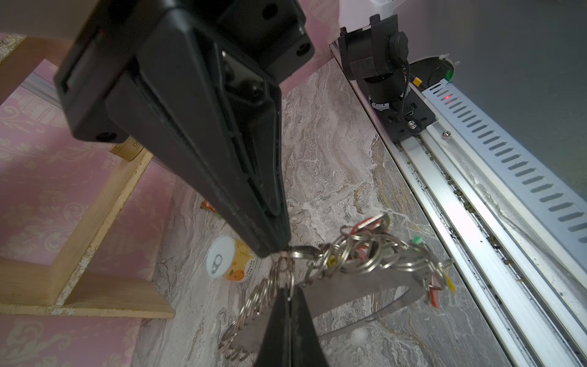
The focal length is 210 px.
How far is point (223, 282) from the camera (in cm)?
43.9
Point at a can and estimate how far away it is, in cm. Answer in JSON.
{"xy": [231, 260], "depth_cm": 37.0}
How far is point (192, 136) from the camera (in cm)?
6.9
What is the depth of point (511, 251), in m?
0.223
